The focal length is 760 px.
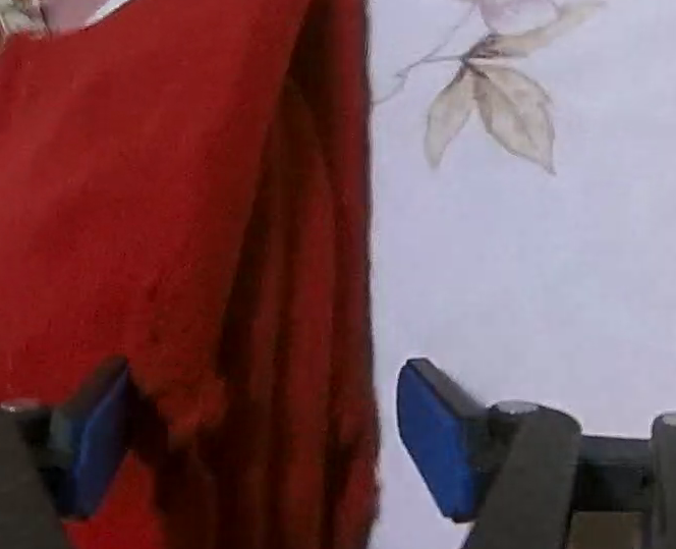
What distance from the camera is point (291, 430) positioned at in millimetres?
143

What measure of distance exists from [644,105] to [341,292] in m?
0.080

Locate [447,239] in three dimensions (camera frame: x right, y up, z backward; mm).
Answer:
(25, 8, -176)

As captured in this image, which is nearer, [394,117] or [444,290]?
[444,290]

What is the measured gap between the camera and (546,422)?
0.095 meters

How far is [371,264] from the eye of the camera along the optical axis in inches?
7.29

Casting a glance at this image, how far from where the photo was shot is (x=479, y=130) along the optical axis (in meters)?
0.182

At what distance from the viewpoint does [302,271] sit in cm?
16.6

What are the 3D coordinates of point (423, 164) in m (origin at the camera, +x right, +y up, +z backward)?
(0.022, 0.027, -0.190)

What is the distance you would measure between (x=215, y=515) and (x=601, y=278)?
8.7 centimetres

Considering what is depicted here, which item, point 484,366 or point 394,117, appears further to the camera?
point 394,117

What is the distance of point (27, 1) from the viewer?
162.7cm

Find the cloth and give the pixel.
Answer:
(138,217)

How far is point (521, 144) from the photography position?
172 mm

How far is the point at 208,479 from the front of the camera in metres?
0.132

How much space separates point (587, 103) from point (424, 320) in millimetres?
62

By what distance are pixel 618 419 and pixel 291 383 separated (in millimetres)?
64

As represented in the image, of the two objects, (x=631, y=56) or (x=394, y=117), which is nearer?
(x=631, y=56)
